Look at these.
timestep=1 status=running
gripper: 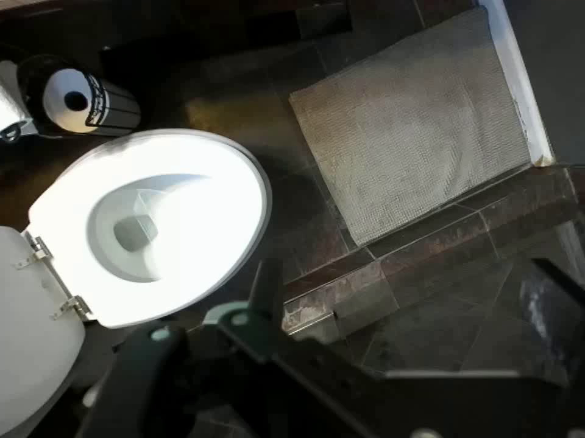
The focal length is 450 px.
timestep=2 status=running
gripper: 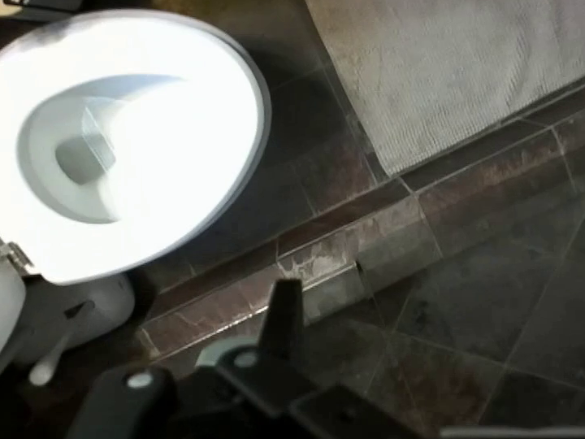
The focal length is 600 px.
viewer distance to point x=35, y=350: 1.20 meters
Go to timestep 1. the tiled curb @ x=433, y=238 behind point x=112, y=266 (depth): 0.16 meters
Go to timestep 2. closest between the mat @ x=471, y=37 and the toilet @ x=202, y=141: The toilet
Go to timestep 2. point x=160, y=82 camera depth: 1.01 meters
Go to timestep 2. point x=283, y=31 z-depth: 1.27 meters
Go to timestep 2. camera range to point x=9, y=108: 0.94 meters
